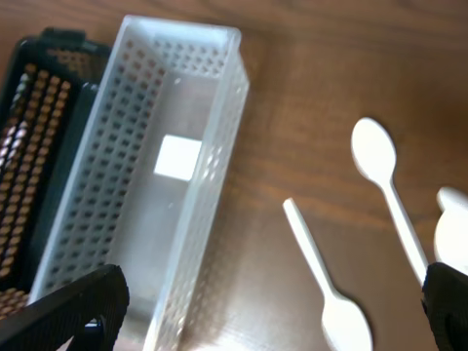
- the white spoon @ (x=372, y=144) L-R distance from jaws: 105 millimetres to the right
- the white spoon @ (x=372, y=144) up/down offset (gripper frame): 36 millimetres down
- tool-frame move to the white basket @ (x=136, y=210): 155 millimetres to the left, 118 millimetres down and 242 millimetres forward
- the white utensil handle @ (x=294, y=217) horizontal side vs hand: right
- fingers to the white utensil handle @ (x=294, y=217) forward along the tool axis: 210 millimetres
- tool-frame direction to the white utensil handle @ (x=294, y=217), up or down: down
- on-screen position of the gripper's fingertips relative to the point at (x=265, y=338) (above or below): above
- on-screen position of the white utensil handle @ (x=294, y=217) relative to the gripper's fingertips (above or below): above
